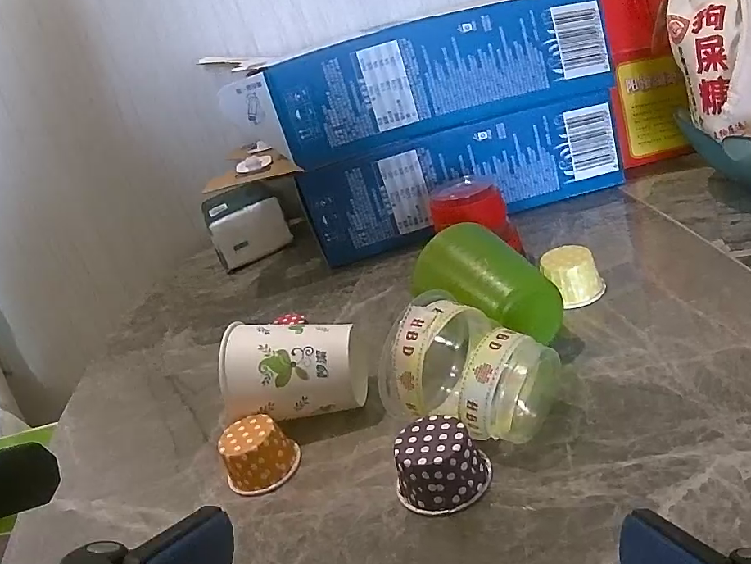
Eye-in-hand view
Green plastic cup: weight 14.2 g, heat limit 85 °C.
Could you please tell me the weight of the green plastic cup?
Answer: The green plastic cup weighs 14.2 g.
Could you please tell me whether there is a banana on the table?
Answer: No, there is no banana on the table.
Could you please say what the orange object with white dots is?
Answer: A small paper baking cup.
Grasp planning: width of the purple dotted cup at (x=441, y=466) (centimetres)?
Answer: 4.8
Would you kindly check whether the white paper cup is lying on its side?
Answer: Yes, it is.
